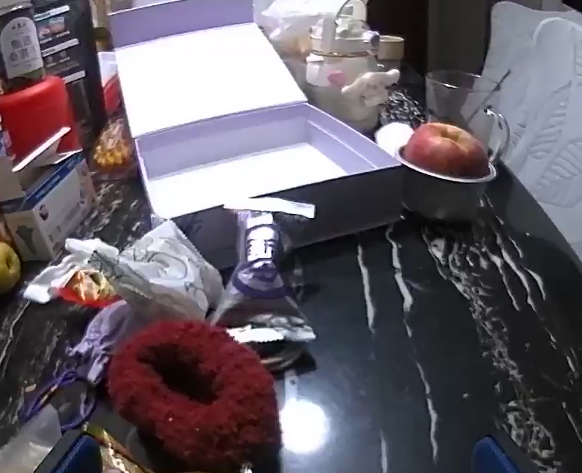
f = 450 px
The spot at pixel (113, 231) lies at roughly four hundred forty-two millimetres from the camera.
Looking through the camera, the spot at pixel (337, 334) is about three hundred three millimetres away.
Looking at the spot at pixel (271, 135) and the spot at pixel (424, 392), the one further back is the spot at pixel (271, 135).
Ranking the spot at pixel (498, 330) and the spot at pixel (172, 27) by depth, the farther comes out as the spot at pixel (172, 27).
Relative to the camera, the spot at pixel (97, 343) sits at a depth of two hundred seventy-two millimetres.
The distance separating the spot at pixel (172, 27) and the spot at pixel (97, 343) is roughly five hundred thirty-three millimetres.
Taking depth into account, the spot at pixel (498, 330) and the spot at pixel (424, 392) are eighty-three millimetres apart.
